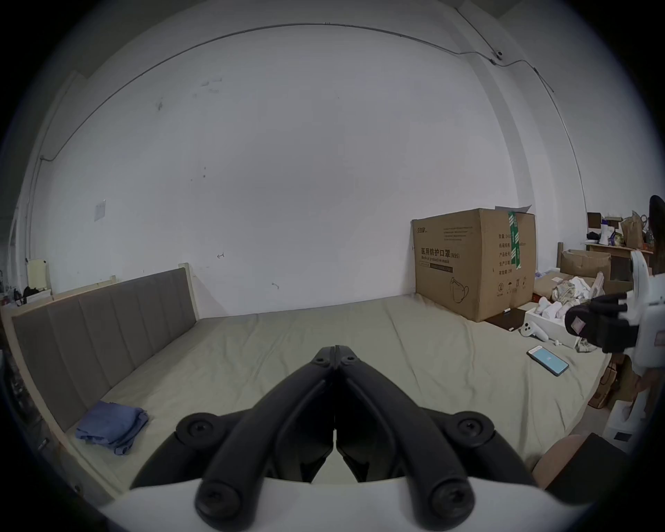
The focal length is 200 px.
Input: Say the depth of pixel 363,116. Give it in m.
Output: 1.10 meters
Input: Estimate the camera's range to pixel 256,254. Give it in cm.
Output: 113 centimeters
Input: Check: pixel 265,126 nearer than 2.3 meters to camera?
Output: Yep
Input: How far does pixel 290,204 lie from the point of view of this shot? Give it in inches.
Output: 44 inches
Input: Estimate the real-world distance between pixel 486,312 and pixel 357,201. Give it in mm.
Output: 943 millimeters
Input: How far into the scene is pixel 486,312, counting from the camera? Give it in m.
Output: 0.69 meters
